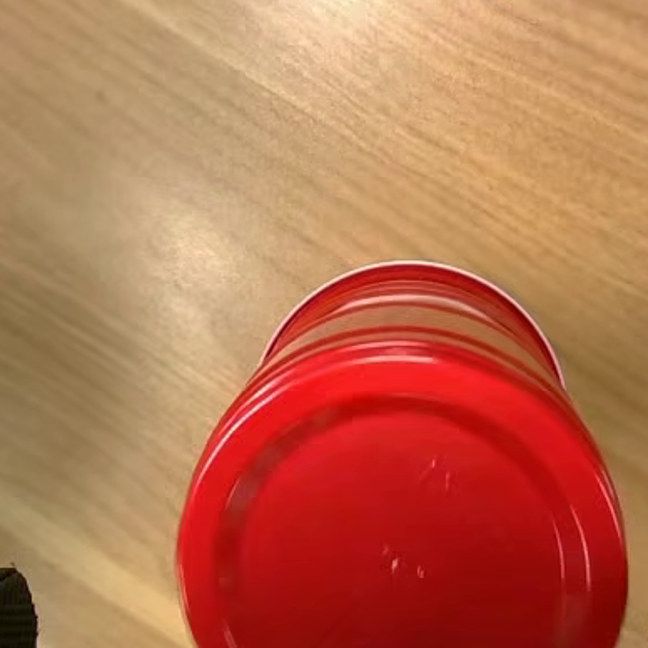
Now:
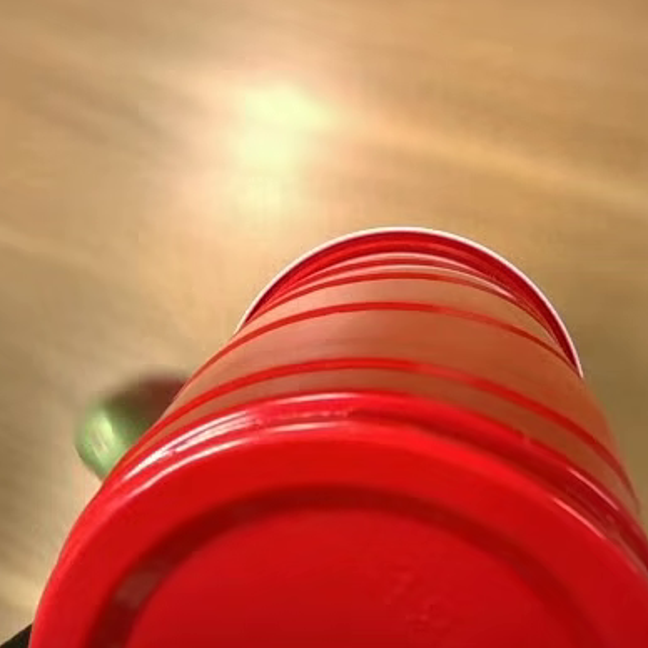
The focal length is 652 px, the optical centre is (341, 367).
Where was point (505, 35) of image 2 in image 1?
out of view
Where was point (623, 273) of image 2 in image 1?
out of view
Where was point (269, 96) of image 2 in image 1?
out of view
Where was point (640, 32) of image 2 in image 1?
out of view
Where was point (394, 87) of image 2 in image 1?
out of view
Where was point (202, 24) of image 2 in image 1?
out of view
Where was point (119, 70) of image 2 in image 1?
out of view
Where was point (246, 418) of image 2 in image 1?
moved
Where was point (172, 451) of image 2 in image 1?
moved
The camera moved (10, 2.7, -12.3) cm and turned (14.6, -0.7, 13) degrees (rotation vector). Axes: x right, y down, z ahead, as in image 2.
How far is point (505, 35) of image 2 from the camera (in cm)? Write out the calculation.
Match in image 1: out of view, so can't triangulate
Estimated depth ≈ 31.7 cm
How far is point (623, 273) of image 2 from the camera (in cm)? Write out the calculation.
Match in image 1: out of view, so can't triangulate
Estimated depth ≈ 29.7 cm
